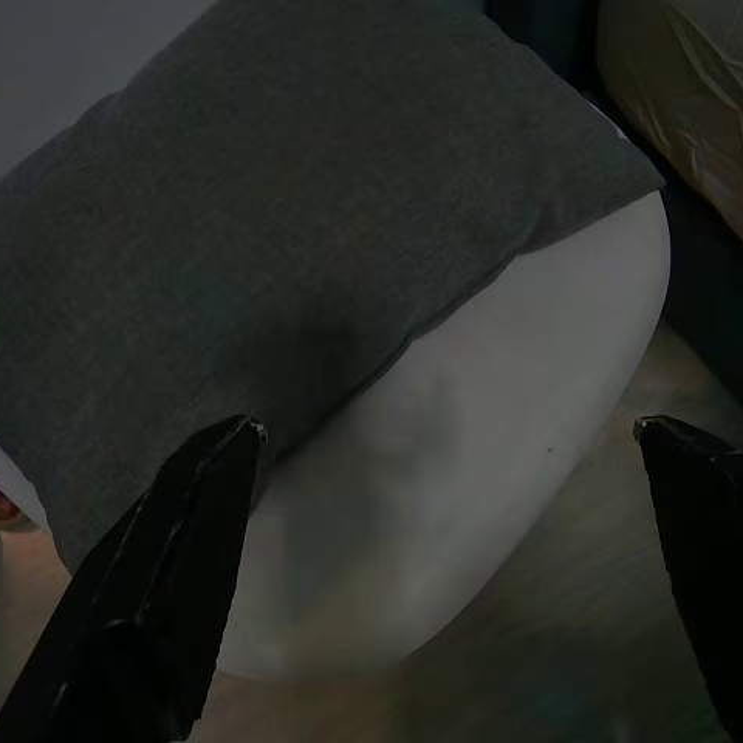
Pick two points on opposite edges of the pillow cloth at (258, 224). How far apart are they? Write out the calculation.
Real size ~ 22.3 cm
Edges: (146, 67), (370, 381)
Apparent size = sqrt((370 - 146)**2 + (381 - 67)**2) = 386 px
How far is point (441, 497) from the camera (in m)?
0.385
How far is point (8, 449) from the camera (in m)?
0.307
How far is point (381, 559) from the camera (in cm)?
37.7
